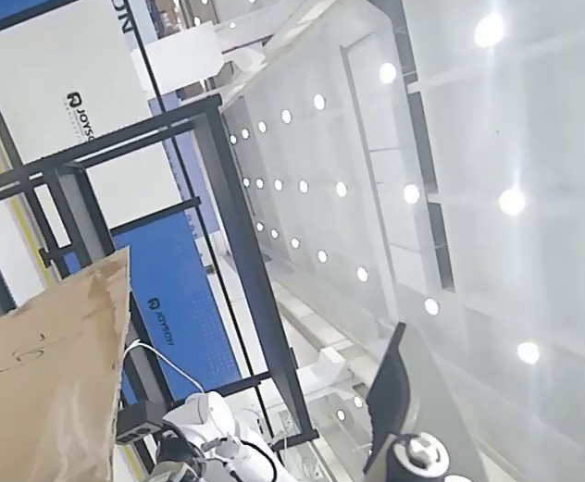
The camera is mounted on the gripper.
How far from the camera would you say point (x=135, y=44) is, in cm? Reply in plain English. The estimated depth of point (x=135, y=44) from the camera is 288.8 cm.
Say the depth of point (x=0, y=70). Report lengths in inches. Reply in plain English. From the lens, point (x=0, y=70) is about 101.3 in away.
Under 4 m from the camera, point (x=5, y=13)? Yes.
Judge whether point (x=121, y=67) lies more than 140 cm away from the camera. Yes.
